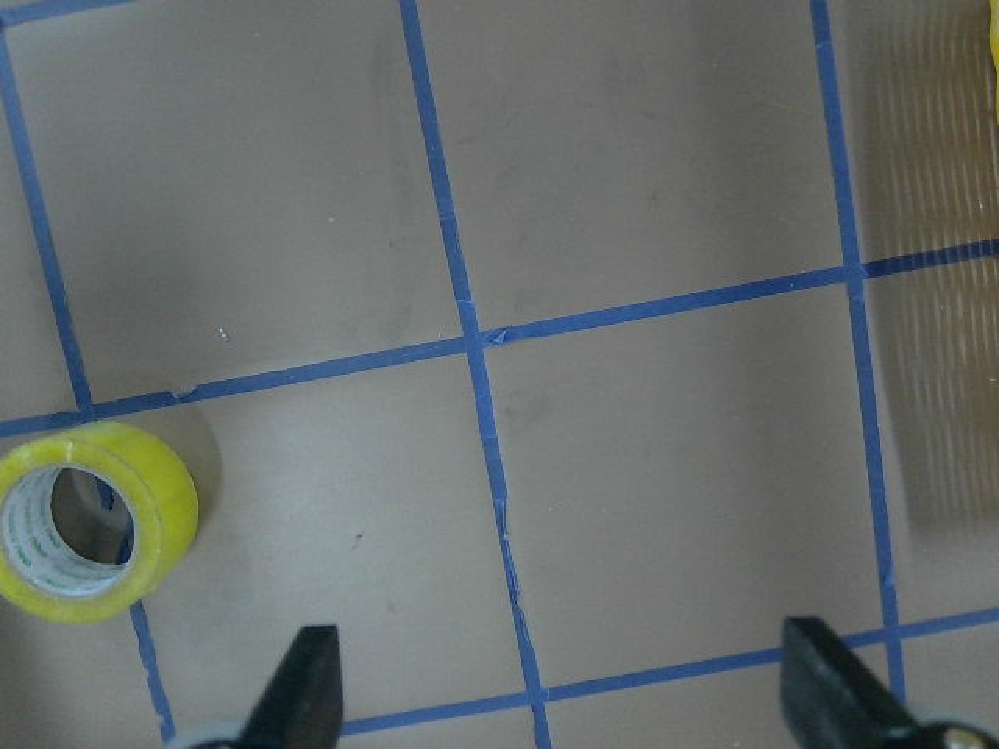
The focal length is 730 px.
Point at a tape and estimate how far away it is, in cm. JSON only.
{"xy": [60, 585], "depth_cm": 43.0}
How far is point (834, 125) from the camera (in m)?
0.431
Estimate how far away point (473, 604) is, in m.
0.470
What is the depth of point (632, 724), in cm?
48.3
